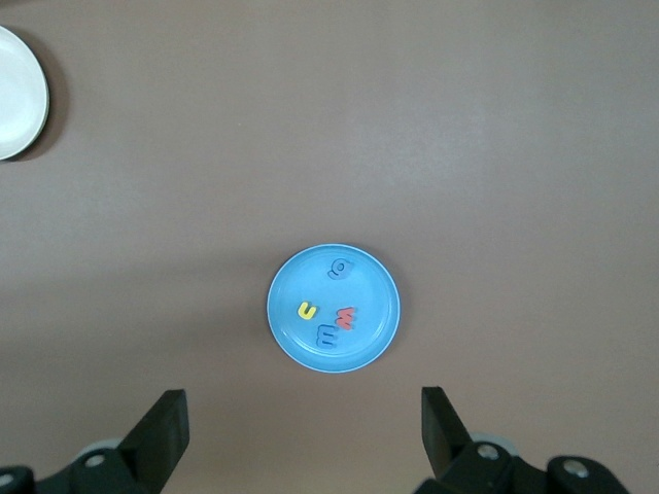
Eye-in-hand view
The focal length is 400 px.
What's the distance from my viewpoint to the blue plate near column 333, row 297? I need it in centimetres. 61.1
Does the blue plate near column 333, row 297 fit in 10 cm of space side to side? Nope
